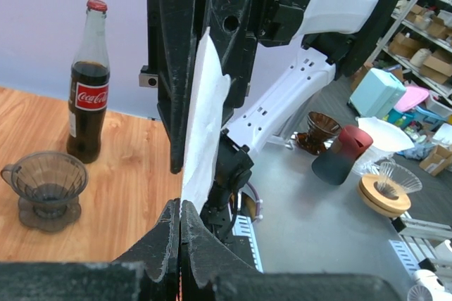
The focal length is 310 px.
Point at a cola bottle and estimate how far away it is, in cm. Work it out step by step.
Pixel: (88, 91)
Edges: (71, 79), (108, 83)
Size in the image = sqrt((108 - 71)^2 + (83 - 79)^2) = 37 px
True size ≈ 5.7 cm
Distance from the camera = focal length * true size / size in the image = 310 * 5.7 / 37 = 47.8 cm
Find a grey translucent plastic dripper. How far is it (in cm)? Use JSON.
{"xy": [47, 184], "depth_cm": 47.9}
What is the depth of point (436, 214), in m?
2.444
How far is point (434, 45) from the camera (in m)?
3.898
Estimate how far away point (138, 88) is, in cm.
77.7
